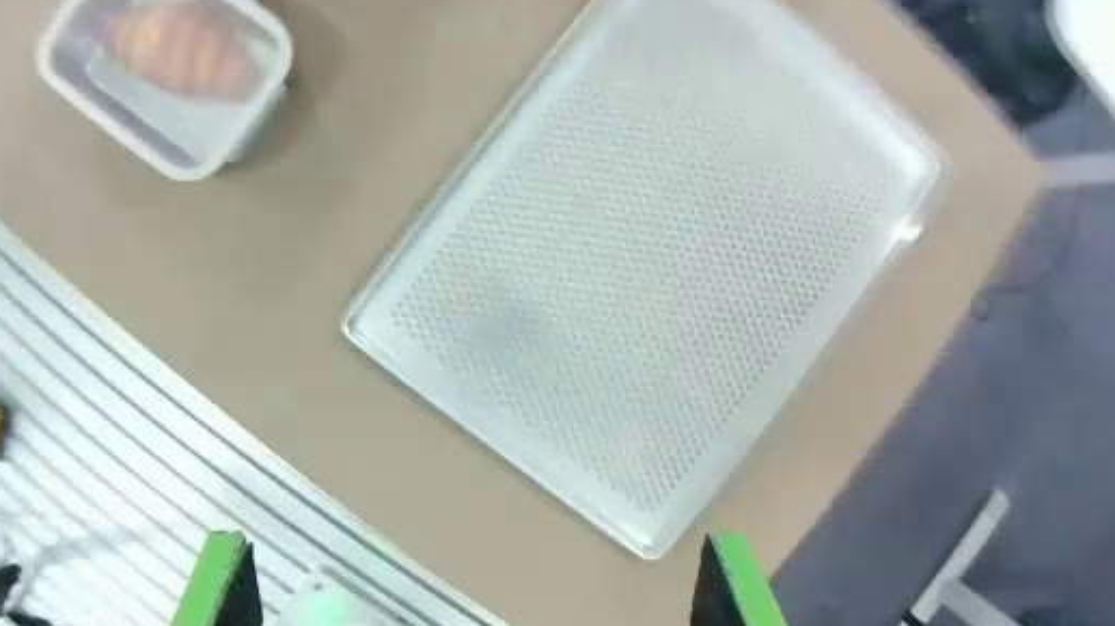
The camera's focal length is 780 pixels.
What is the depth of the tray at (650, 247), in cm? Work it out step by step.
True size: about 30.7 cm
Edge pixels: (499, 118), (813, 365)
Apparent size = sqrt((813 - 499)^2 + (365 - 118)^2) = 400 px
Distance from the camera = focal length * true size / apparent size = 780 * 30.7 / 400 = 59.9 cm
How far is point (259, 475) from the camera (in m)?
0.735
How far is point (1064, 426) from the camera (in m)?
1.482
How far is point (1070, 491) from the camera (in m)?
1.498
